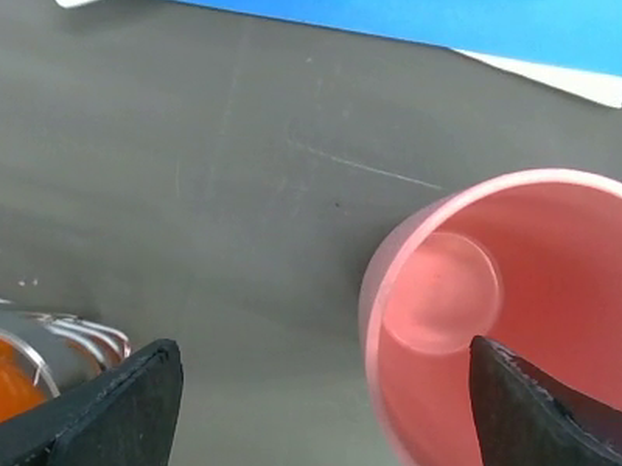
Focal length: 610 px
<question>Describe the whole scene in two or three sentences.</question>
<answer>Two dark gripper fingers reach in from the bottom edge over a scuffed grey surface, with a coral-pink cup on the right. A clear, ridged object with something orange inside is partly visible at the lower left. Along the top edge is a flat bright blue item with white showing beside it.</answer>
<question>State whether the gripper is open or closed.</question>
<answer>It is open.</answer>
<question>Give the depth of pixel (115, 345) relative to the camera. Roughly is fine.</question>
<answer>22 centimetres</answer>
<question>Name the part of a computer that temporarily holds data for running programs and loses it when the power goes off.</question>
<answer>RAM</answer>
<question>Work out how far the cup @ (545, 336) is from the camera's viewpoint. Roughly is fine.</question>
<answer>19 centimetres</answer>
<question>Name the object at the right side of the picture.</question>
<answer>A coral-pink cup</answer>
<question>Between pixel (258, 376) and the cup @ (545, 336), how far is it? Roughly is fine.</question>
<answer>11 centimetres</answer>
